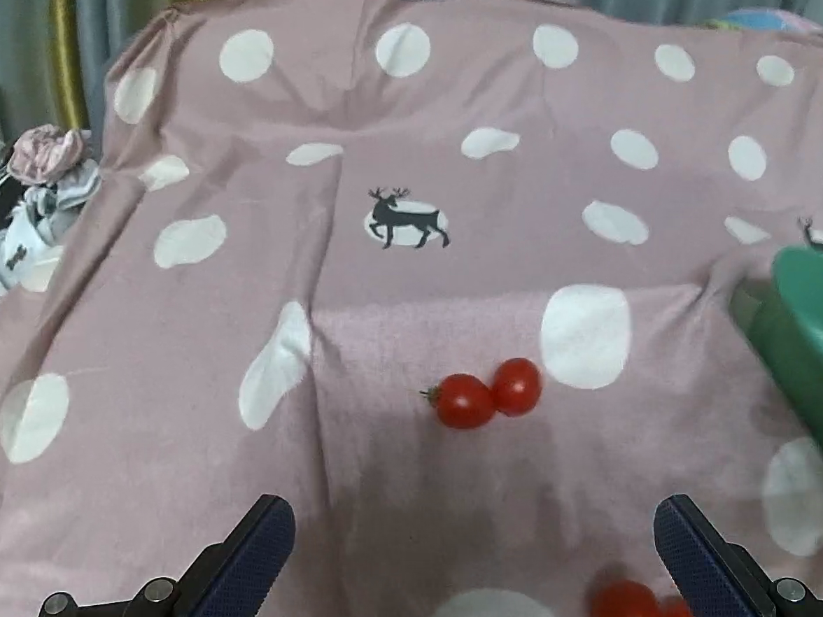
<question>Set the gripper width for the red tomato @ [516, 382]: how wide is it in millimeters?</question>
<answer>26</answer>
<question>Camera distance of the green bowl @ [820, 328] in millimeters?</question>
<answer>308</answer>
